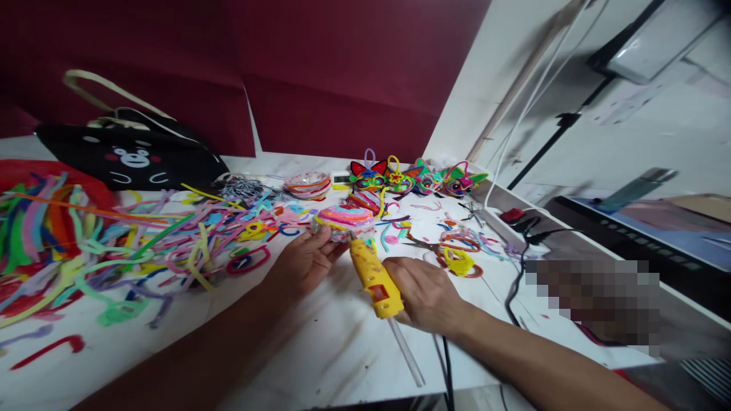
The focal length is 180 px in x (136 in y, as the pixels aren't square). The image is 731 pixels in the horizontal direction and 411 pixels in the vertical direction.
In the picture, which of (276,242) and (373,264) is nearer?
(373,264)

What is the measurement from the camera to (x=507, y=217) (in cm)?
43.5

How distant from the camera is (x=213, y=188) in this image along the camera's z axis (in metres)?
0.46

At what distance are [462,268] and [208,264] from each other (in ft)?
1.31

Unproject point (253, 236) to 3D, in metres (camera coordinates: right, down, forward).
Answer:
(-0.219, 0.070, 0.329)

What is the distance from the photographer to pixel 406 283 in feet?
0.61

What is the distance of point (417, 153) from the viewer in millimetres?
633

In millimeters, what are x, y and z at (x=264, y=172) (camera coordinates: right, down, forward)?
(-340, -148, 565)

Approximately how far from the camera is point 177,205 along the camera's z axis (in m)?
0.39

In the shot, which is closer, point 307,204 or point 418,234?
point 418,234

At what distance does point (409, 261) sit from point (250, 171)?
599 millimetres

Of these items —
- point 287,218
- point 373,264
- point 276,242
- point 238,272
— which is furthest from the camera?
point 287,218

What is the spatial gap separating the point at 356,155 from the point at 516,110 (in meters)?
0.52

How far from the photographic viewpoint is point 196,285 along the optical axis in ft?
0.79

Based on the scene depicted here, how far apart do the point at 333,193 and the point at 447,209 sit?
33.7cm

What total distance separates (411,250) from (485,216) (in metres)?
0.27

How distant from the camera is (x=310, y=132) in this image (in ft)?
1.99

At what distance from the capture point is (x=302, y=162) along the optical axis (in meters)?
0.54

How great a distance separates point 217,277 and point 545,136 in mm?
993

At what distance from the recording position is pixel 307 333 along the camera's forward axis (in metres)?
0.22

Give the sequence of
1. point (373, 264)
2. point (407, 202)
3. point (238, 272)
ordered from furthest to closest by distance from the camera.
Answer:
point (407, 202)
point (238, 272)
point (373, 264)

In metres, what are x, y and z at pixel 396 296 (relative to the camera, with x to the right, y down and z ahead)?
(0.024, 0.116, 0.175)

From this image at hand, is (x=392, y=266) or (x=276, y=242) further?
(x=276, y=242)
